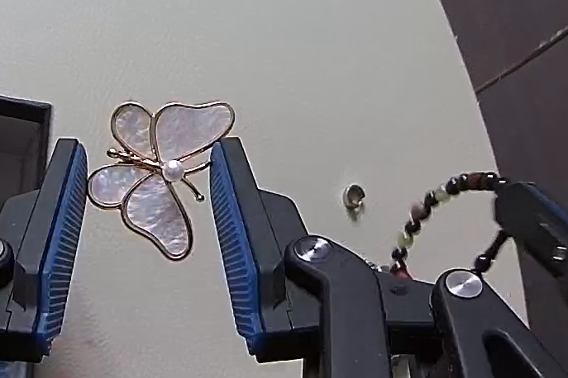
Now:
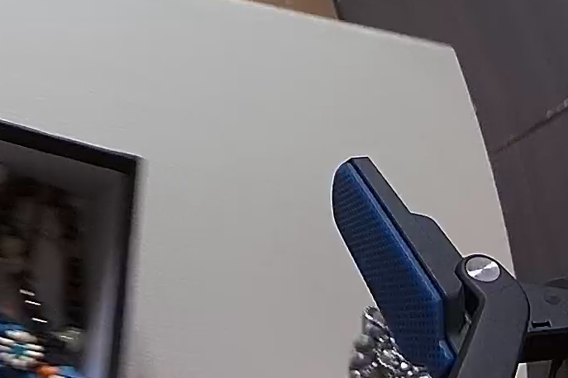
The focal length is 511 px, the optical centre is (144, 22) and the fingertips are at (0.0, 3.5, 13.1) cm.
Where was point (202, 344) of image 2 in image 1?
[154, 306]
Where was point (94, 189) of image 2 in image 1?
[21, 142]
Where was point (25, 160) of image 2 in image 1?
out of view
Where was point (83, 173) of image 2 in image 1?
[3, 126]
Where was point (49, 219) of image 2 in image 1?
out of view
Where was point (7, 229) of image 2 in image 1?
out of view
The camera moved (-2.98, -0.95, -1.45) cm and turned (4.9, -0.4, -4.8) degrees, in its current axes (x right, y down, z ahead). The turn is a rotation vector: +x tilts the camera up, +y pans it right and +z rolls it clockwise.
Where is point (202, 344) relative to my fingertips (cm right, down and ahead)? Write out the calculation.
Same point in image 1: (154, 306)
Lens distortion: too large to triangulate
Estimated depth ≈ 19.3 cm
Right of the camera ≈ 2.6 cm
Down from the camera ≈ 14.3 cm
From the fingertips = (right, down, depth) − fingertips = (2.6, 14.3, 19.3) − (0.0, 3.5, 13.1) = (2.6, 10.8, 6.2) cm
Is that point where the fingertips would close? no
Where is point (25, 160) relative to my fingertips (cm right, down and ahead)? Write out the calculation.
Same point in image 1: out of view, so can't triangulate
Estimated depth ≈ 17.9 cm
Right of the camera ≈ -4.4 cm
Down from the camera ≈ 5.1 cm
From the fingertips = (right, down, depth) − fingertips = (-4.4, 5.1, 17.9) − (0.0, 3.5, 13.1) = (-4.4, 1.6, 4.8) cm
Is that point where the fingertips would close? no
